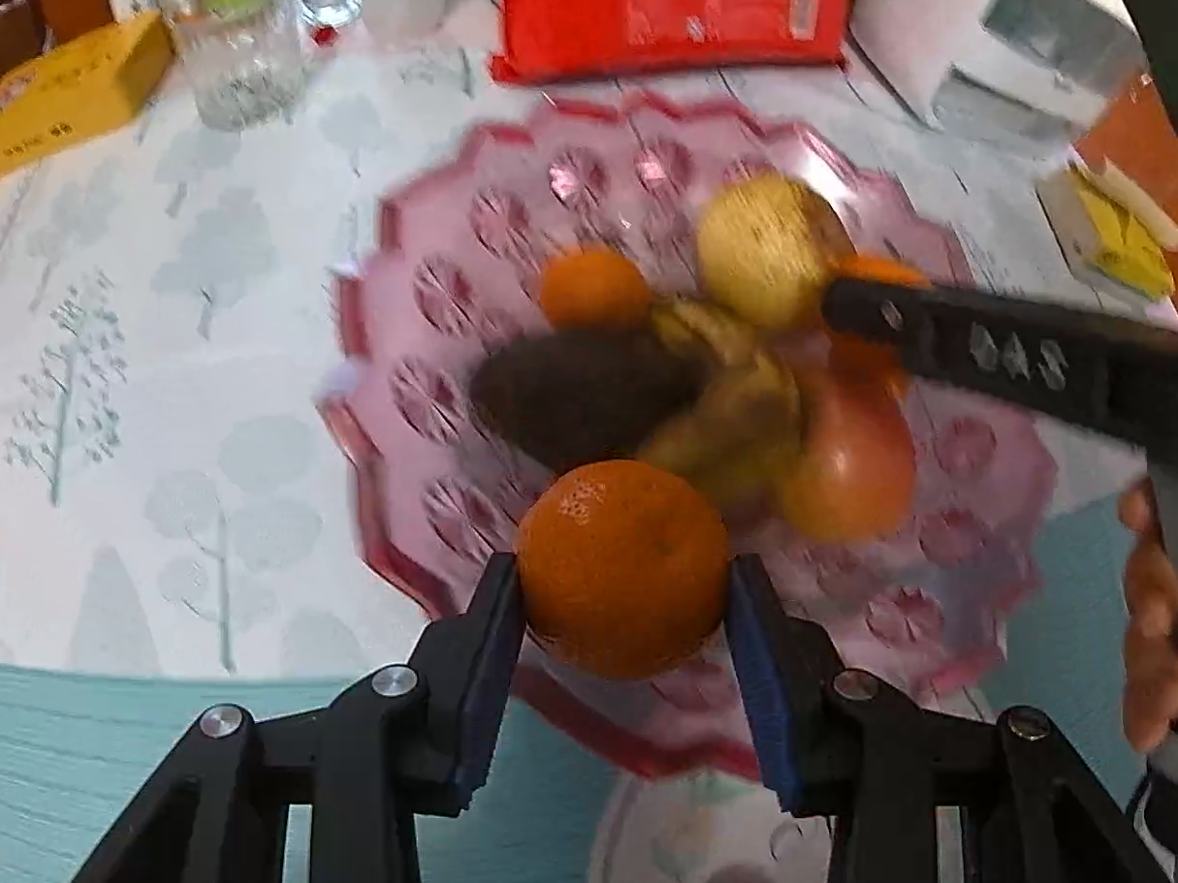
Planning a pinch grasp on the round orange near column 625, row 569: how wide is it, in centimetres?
4.1 cm
